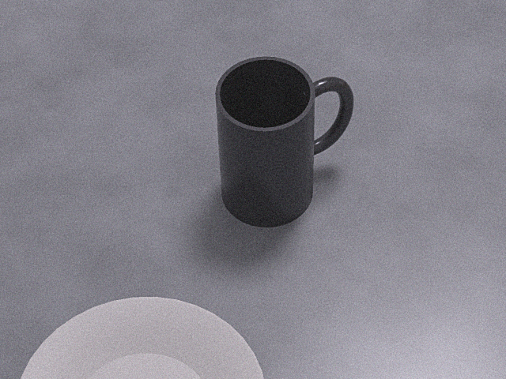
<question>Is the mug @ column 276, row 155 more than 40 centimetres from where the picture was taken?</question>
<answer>Yes.</answer>
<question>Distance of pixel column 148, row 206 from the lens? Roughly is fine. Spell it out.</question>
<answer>One hundred three centimetres.</answer>
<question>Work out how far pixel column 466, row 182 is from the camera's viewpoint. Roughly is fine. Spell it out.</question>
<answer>One hundred four centimetres.</answer>
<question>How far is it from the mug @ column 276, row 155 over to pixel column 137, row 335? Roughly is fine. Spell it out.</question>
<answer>Fifteen centimetres.</answer>
